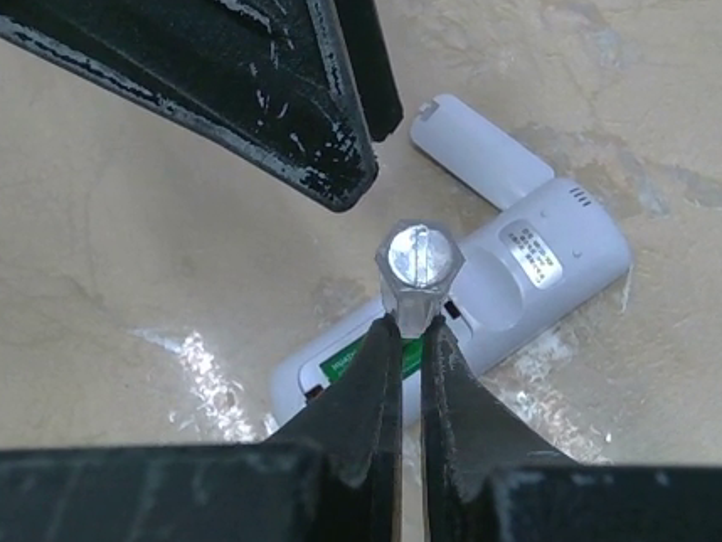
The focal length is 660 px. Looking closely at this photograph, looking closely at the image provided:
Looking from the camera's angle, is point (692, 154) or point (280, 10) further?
point (692, 154)

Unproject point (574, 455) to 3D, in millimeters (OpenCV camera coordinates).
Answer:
(76, 66, 231)

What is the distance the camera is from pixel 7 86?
327mm

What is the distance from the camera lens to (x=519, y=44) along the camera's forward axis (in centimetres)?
28.6

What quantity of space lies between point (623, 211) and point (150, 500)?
25.0 cm

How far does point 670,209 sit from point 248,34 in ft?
0.640

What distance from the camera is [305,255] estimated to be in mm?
272

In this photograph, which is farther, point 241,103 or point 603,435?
point 603,435

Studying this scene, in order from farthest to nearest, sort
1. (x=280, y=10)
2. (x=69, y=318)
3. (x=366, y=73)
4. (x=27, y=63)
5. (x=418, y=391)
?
(x=27, y=63), (x=69, y=318), (x=418, y=391), (x=366, y=73), (x=280, y=10)

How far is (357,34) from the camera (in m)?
0.182

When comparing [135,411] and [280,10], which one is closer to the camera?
[280,10]

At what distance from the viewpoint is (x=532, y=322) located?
22.9 cm

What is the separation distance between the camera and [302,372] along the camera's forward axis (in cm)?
23.7

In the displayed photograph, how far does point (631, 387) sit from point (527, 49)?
151mm

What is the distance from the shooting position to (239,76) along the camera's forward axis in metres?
0.121

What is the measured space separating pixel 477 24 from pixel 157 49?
207 mm

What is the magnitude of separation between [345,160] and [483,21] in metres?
0.200

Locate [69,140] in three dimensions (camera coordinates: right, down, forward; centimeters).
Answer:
(-13.2, -6.0, 31.1)

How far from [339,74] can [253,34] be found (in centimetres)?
1.6

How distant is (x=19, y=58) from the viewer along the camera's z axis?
332 millimetres

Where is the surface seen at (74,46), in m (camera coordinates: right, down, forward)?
(-0.049, -0.038, 0.116)

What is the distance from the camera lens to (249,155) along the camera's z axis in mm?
127

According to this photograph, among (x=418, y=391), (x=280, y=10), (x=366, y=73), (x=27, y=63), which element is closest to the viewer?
(x=280, y=10)
